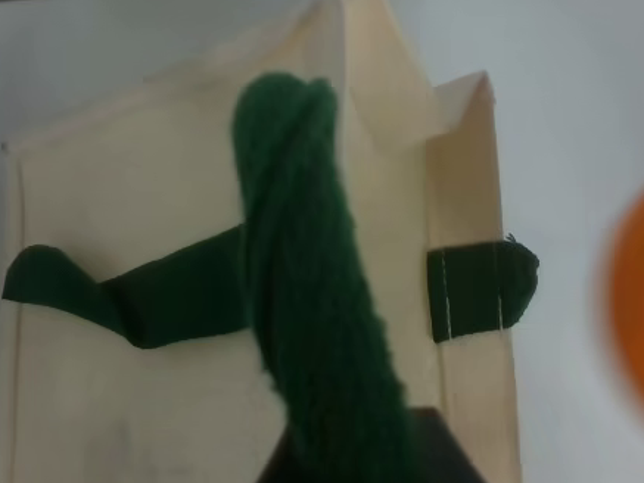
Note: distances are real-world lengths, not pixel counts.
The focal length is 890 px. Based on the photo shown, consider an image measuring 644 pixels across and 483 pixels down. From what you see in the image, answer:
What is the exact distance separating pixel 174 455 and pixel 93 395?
50 millimetres

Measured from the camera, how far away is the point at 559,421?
1.585 ft

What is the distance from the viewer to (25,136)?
1.520 ft

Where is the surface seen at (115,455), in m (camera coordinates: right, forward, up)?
(-0.097, 0.422, -0.101)

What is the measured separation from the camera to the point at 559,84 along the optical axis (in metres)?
0.523

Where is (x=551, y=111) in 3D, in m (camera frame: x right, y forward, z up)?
(0.133, 0.518, 0.076)

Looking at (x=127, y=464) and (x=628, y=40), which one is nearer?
(x=127, y=464)

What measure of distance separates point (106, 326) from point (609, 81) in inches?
12.65

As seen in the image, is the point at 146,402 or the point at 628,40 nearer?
the point at 146,402

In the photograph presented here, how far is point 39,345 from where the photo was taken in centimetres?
43.9

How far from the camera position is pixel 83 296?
0.409m

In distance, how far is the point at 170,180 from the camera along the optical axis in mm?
439

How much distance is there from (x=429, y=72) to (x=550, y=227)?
11.2cm

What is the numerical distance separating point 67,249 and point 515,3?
0.291 meters

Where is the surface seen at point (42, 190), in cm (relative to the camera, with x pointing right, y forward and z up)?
(-14.1, 45.7, 2.6)

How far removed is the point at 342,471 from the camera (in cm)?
9.1

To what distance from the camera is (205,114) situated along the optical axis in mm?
441

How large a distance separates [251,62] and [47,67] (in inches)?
4.53

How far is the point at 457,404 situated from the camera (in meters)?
0.454

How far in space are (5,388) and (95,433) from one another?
52 millimetres
